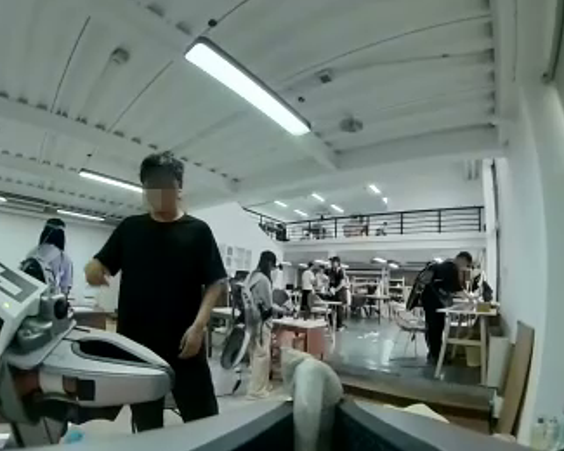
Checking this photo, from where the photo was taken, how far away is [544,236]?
3.479 ft

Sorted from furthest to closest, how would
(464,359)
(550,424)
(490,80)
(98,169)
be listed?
(98,169) > (464,359) > (490,80) > (550,424)

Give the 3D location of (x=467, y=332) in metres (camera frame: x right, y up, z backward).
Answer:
(2.324, -1.288, -2.596)

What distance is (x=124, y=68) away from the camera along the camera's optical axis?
211.3cm

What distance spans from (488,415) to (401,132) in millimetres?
3054

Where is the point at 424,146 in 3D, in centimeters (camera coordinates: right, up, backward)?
(157.0, 94.8, -270.8)

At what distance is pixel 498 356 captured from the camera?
1.773 m

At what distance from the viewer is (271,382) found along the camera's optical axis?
9.451ft

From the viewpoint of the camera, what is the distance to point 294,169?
3.812 m

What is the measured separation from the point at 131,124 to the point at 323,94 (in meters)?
2.257

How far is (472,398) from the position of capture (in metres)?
1.742

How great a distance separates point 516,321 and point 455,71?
2.217 metres

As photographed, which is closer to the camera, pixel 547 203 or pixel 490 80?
pixel 547 203

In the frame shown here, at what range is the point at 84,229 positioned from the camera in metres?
5.185

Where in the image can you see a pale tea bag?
[316,405]

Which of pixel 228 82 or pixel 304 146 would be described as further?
pixel 304 146

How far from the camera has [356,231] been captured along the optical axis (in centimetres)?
558.5

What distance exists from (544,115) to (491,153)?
126.6 centimetres
